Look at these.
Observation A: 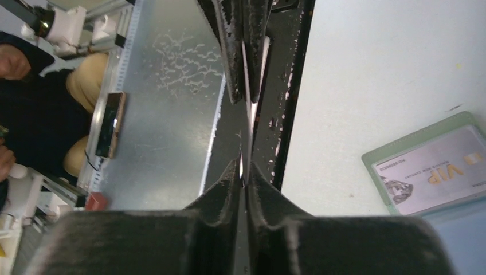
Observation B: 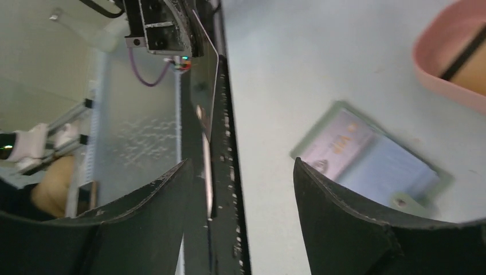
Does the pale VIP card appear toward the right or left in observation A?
right
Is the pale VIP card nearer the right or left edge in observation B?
right
